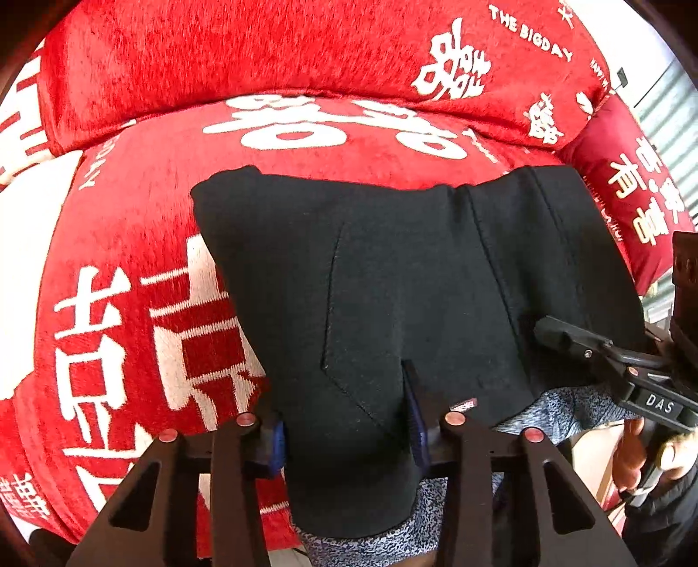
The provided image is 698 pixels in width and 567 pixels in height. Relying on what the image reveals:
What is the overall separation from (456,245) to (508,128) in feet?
1.717

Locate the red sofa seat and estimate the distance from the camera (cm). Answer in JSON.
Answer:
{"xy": [144, 244], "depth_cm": 15.6}

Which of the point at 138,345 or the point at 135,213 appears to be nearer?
the point at 138,345

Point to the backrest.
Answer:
(262,52)

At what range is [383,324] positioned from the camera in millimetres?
116

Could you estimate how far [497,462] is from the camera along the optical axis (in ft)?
0.200

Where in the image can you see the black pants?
[393, 271]

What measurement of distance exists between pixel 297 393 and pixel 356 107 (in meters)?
0.405

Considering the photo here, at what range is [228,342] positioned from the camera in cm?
14.9

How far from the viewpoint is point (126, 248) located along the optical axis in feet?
0.493

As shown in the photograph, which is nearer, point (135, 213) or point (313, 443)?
point (313, 443)

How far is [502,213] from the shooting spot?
163mm

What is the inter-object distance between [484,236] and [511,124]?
0.496m

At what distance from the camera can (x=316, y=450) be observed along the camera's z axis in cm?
9.0

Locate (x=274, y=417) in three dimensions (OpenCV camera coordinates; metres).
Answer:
(-0.027, 0.042, 0.084)

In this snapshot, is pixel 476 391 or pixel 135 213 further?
pixel 135 213

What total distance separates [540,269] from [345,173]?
7.40 inches

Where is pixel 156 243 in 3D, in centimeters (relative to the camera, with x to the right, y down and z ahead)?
(-14.5, -3.9, 16.0)

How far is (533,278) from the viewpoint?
0.151 metres

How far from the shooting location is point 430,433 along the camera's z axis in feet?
0.243
